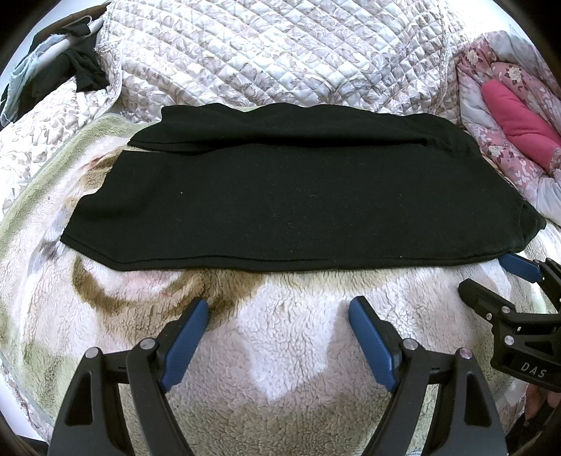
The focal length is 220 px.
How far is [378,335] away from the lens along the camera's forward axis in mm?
76

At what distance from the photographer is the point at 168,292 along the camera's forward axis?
0.124m

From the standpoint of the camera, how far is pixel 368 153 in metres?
0.223

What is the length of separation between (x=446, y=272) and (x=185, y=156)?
0.947 ft

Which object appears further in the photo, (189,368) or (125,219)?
(125,219)

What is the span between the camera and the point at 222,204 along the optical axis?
0.167 m

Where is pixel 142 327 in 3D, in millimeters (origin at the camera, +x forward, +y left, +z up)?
(106, 82, -52)

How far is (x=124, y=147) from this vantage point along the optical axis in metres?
0.209

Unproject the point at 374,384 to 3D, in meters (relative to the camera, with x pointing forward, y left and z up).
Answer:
(0.084, -0.049, -0.072)

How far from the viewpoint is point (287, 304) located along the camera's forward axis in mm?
117

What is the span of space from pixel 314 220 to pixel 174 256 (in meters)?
0.101

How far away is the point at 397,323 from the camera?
103mm

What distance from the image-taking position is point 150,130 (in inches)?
9.01

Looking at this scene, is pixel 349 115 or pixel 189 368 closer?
pixel 189 368

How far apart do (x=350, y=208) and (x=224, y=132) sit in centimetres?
16.9

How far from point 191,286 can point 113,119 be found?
0.413 meters

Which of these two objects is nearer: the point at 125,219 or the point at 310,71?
the point at 125,219

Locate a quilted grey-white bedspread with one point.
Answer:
[281,53]
